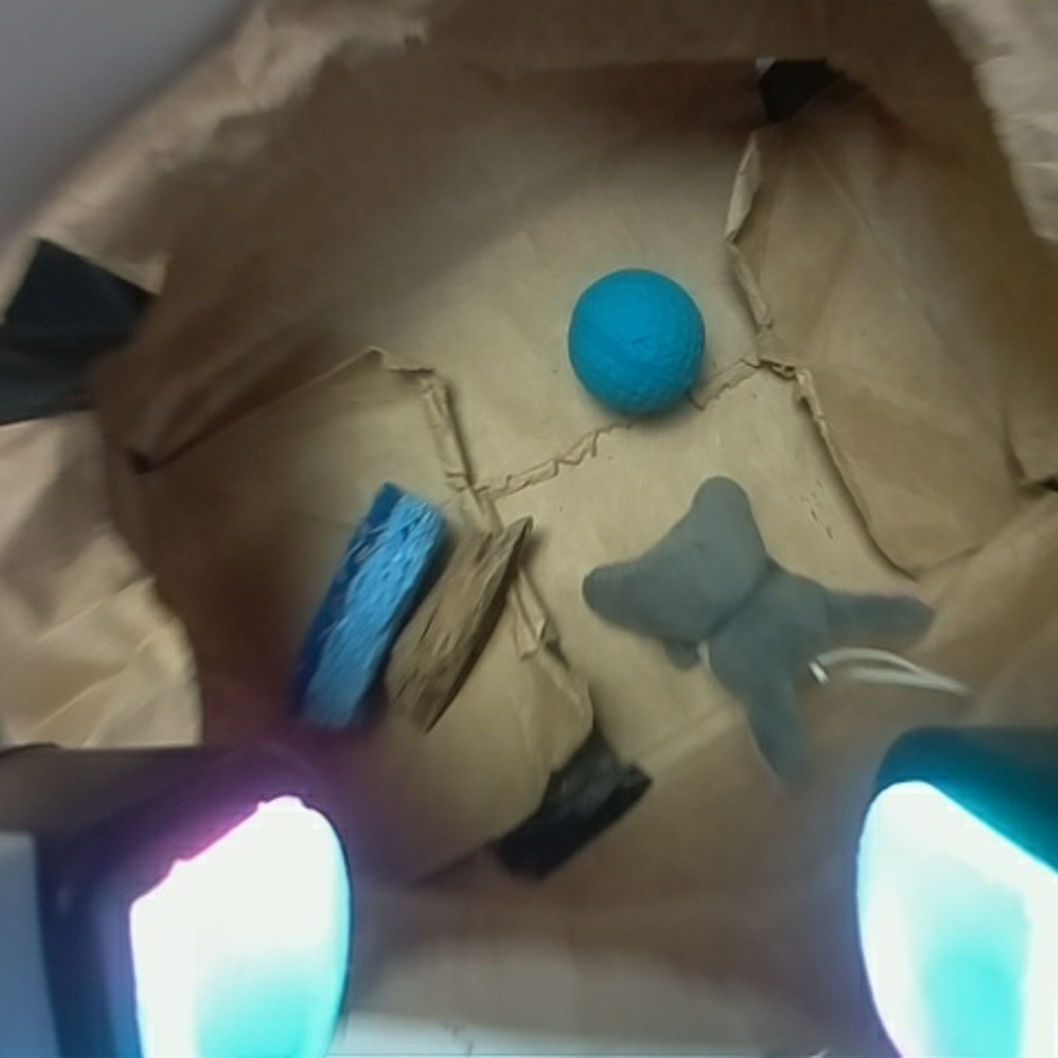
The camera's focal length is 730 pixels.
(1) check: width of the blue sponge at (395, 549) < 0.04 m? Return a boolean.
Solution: true
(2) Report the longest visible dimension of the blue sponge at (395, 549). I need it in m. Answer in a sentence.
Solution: The overall length of the blue sponge at (395, 549) works out to 0.069 m.
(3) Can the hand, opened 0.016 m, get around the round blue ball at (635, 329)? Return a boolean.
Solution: false
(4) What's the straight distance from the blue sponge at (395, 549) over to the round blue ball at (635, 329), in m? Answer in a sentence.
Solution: distance from the blue sponge at (395, 549) to the round blue ball at (635, 329) is roughly 0.091 m
